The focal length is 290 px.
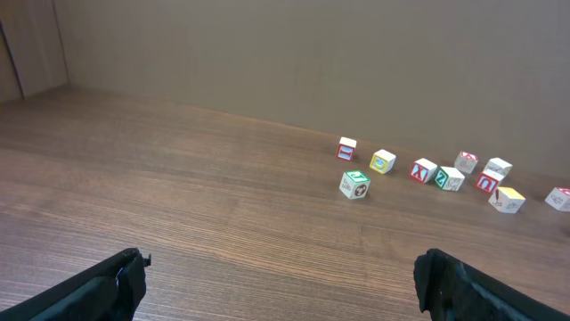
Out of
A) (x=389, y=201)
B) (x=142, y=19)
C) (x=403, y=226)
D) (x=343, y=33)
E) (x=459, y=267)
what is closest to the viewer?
(x=459, y=267)

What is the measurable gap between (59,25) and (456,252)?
2.690 ft

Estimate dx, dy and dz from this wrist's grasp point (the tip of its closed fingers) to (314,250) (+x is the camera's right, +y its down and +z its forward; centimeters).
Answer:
(3.4, 6.8, 23.5)

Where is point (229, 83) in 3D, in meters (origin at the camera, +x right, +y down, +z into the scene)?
(-0.117, -0.162, 0.601)

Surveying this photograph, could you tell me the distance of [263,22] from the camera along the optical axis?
0.537 m

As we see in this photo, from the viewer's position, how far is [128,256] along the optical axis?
0.088 meters

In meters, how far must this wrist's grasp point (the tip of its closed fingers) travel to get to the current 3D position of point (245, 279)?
0.209

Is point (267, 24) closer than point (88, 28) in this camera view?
Yes

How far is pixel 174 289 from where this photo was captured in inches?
10.31

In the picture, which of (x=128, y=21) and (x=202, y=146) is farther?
(x=128, y=21)

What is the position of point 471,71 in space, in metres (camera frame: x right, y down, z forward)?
(0.346, -0.166, 0.532)

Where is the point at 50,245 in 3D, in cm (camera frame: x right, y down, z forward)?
(-23.1, 8.3, 28.0)

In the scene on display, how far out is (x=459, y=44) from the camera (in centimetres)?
51.2

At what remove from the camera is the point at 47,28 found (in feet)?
1.881

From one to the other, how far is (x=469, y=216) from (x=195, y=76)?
562 mm

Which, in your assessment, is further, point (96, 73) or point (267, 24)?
point (96, 73)

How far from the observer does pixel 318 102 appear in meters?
0.598

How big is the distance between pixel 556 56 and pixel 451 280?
2.099ft

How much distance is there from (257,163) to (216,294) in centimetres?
23.9

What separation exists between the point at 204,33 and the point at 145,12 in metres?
0.120

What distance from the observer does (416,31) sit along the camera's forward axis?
511mm

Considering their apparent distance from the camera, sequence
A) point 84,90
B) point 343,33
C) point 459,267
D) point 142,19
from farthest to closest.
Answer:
1. point 84,90
2. point 142,19
3. point 343,33
4. point 459,267

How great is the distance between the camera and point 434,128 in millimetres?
594

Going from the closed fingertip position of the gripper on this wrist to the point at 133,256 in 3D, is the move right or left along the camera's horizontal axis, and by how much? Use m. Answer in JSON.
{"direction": "left", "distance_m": 0.047}

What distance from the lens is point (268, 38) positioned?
1.803ft

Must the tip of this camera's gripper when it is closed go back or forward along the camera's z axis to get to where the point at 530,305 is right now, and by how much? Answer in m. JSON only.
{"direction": "back", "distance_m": 0.036}

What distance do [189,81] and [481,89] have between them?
58.1cm
